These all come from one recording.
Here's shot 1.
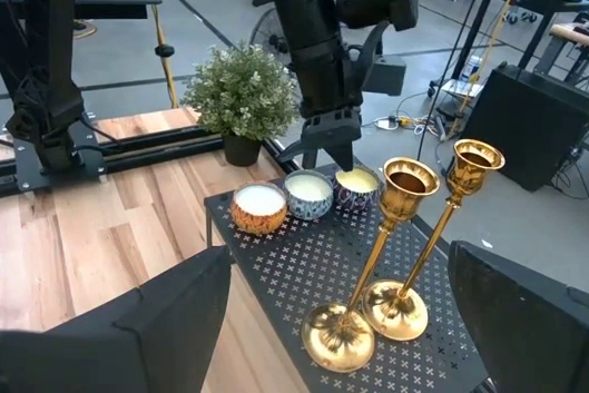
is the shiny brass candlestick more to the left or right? Right.
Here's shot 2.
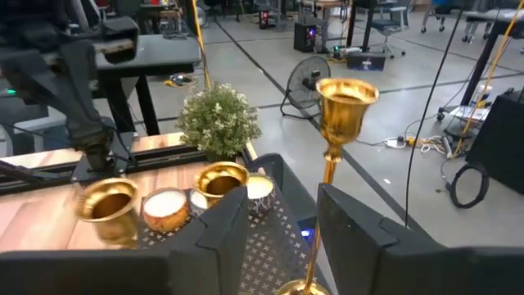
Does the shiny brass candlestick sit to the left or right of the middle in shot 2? Left.
